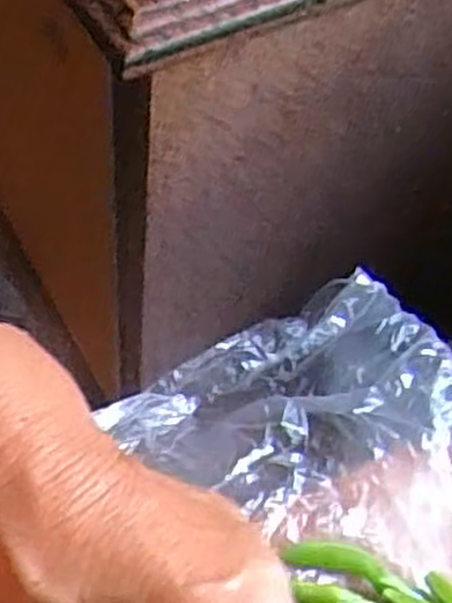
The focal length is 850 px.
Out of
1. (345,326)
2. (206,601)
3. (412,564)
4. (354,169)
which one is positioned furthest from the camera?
(354,169)

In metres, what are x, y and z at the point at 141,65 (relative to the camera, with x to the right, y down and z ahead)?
(-0.056, -0.158, 0.562)

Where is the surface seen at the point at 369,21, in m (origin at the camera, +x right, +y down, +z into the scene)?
(0.111, -0.220, 0.677)

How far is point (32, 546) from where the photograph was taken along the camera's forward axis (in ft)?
0.715

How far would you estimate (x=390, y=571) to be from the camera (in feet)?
1.307

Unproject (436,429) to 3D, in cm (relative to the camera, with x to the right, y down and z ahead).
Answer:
(9.8, 6.0, 41.0)

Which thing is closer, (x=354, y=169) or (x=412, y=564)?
(x=412, y=564)

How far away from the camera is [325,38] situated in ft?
2.175

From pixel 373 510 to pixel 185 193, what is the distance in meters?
0.385

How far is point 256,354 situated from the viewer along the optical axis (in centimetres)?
48.3

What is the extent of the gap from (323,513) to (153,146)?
350 mm

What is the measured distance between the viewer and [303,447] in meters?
0.426

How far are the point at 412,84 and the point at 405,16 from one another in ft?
0.359

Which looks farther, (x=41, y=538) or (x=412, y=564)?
(x=412, y=564)

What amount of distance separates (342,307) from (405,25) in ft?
1.096

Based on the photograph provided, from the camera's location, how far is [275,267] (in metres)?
0.934

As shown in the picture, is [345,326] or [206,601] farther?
[345,326]

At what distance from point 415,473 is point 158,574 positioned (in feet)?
0.705

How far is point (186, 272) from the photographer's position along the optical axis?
2.812ft

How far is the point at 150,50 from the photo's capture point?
1.833ft

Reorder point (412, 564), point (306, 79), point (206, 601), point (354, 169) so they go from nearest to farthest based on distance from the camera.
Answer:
point (206, 601) → point (412, 564) → point (306, 79) → point (354, 169)

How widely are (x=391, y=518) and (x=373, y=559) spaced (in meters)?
0.021

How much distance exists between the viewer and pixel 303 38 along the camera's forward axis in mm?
647
